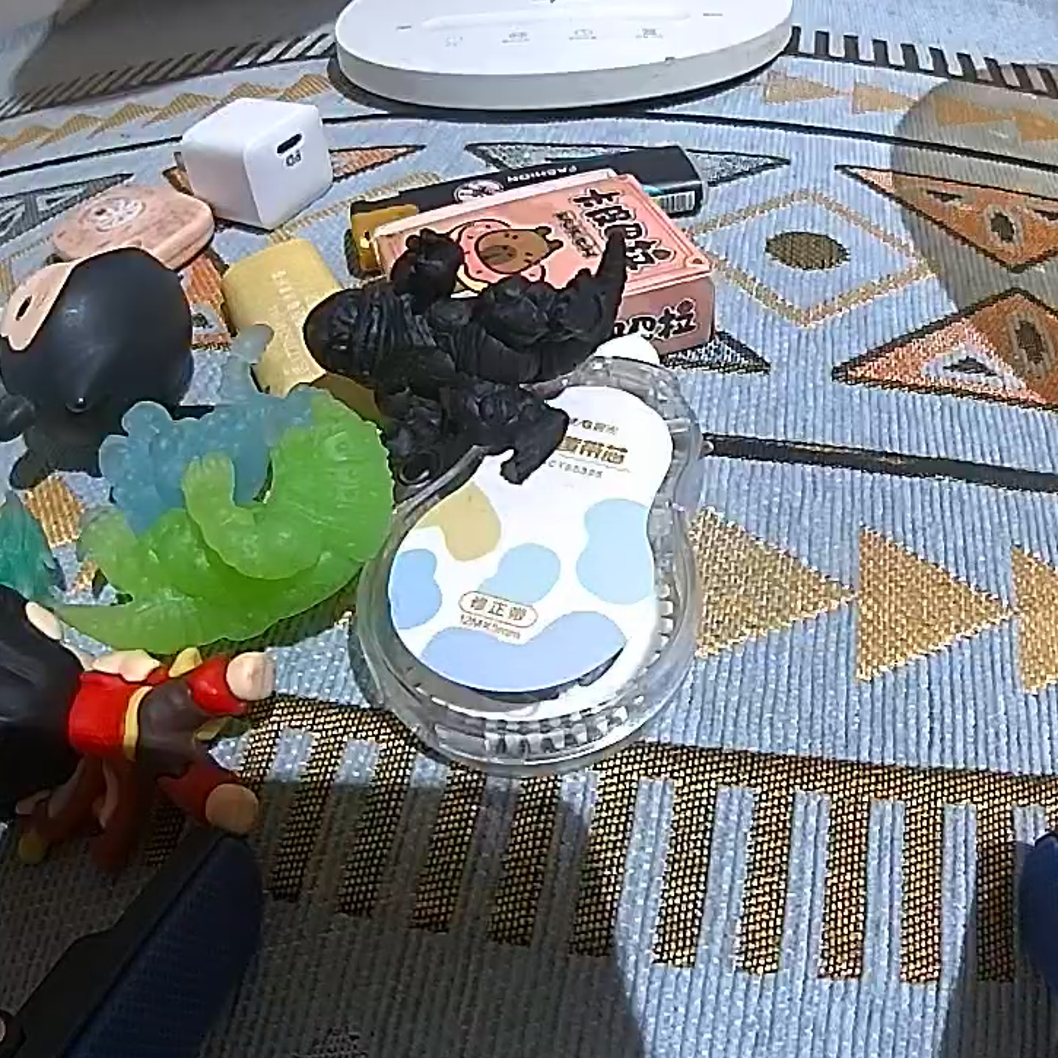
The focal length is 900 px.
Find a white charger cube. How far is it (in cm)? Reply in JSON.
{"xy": [257, 161], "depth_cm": 18.6}
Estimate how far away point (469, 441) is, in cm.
13.2
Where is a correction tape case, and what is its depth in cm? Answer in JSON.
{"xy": [524, 622], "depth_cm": 11.7}
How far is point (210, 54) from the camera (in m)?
0.290
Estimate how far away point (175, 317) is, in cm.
14.9
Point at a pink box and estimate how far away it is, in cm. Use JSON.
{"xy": [540, 232], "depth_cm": 16.2}
